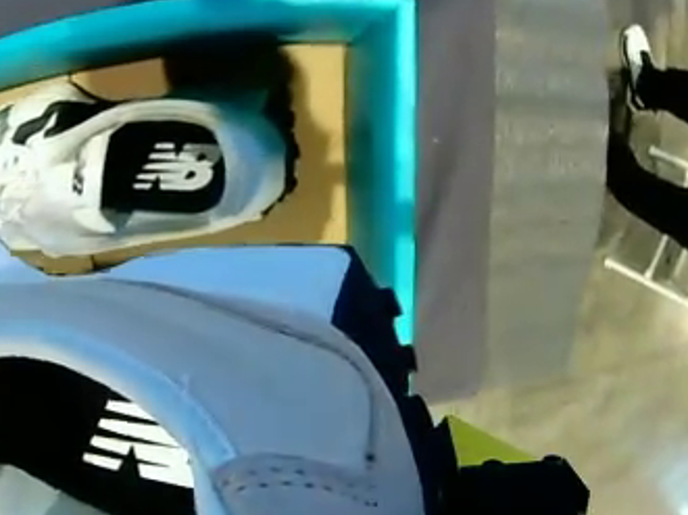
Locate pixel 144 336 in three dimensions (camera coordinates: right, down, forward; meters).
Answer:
(-0.035, 0.014, 0.071)

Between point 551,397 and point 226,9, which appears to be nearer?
point 226,9

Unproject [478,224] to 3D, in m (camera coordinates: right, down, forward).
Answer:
(0.111, -0.028, 0.353)

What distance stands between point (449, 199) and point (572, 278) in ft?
0.53

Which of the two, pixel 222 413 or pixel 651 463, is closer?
pixel 222 413

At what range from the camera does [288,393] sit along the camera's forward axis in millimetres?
69

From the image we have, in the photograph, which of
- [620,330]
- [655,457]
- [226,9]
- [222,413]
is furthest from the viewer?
[655,457]

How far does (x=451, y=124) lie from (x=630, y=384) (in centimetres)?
184.4

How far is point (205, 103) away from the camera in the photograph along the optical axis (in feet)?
0.70

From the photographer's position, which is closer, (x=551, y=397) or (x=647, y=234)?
(x=647, y=234)

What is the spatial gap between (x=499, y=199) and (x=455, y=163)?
0.168ft

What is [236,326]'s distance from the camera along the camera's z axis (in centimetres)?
7.7

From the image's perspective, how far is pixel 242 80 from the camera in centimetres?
28.3

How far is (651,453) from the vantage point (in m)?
1.87

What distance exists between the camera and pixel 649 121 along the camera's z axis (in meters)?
1.15

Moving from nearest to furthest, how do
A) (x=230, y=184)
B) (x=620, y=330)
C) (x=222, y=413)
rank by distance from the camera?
(x=222, y=413) → (x=230, y=184) → (x=620, y=330)

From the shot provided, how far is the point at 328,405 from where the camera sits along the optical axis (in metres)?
0.07

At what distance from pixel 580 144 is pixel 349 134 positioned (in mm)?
209

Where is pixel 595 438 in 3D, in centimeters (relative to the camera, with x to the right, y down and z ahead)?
(113.3, 85.9, 167.9)

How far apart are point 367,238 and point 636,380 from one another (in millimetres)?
1911

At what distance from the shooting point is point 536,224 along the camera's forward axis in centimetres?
36.0

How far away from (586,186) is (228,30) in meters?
0.32

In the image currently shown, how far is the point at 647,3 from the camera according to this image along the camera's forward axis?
3.317 feet
